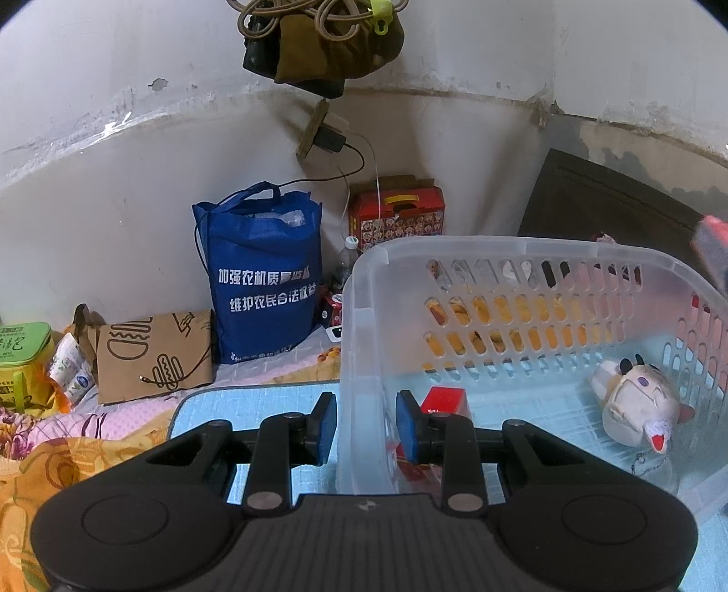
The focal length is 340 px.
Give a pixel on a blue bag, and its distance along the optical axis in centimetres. (264,278), 63.8 centimeters
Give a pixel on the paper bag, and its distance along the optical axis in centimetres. (154,355), 66.3 centimeters
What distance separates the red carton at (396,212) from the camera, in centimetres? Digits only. 81.3
